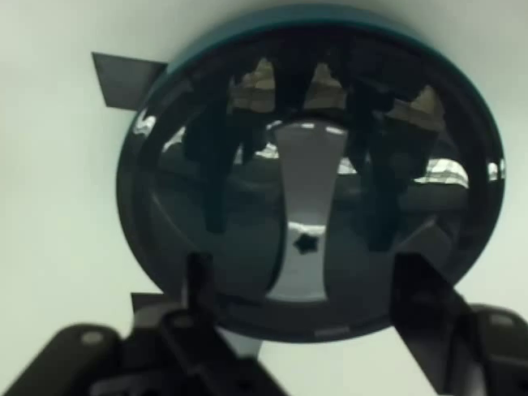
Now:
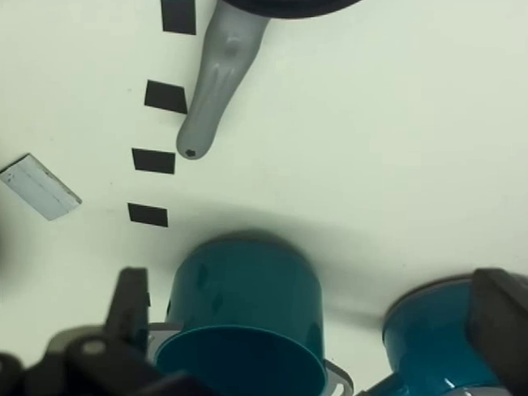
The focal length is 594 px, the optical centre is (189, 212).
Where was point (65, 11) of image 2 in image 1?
[12, 305]
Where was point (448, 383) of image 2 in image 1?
out of view
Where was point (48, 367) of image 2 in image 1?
on the gripper
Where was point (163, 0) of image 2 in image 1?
[133, 295]
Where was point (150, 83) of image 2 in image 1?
hidden
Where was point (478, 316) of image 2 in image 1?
on the gripper
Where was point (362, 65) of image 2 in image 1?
[382, 361]
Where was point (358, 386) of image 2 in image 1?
out of view
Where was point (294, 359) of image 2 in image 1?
out of view
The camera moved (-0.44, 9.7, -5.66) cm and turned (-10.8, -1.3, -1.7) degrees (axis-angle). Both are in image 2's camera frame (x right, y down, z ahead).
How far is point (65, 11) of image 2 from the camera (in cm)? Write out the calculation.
Same point in image 1: (12, 305)
Lens distortion: small
Corrected for the turn = (12, 305) rotated by (10.8, 1.3, 1.7) degrees = (27, 187)
Shift in y = 187 - 11 = 176 px
Pixels from centre = 187 - 212 = -25 px
Depth = (focal length * move down - pixels from centre * move ahead) / shift = (594 * 9.7 - (-25) * (-5.66)) / 176 = (5761.8 - 141.5) / 176 = 5620.3 / 176 = 31.9 cm
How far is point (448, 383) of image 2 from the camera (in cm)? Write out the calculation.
Same point in image 1: out of view, so can't triangulate
Estimated depth ~ 39.8 cm
